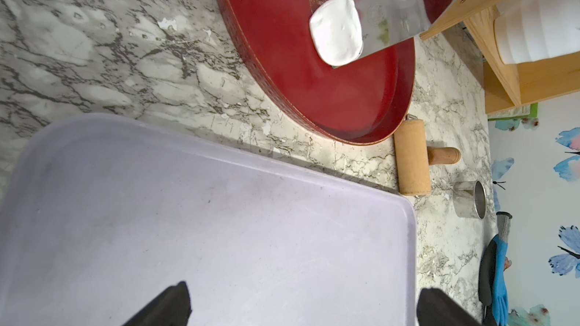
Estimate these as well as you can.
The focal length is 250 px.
Along the approach vector, what's the offset from the TCP to the matt lilac board at <252, 240>, in cm? -> 8.8 cm.
side-to-side offset of the glossy red tray at <271, 49> from fingertips
(Unit: cm) -> Left: 2.9 cm.
Operator check: the bare wooden roller at <412, 159> left or right of TCP? -> Right.
Side offset from my fingertips to the matt lilac board at <252, 240>, in cm? -> Left: 4.0 cm.
What distance along the pointing axis separates the jaws from the glossy red tray at <271, 49>, in cm? -> 18.6 cm.
How far into the scene is the bare wooden roller at <412, 159>, counting from the camera, in cm? -> 32.9 cm.
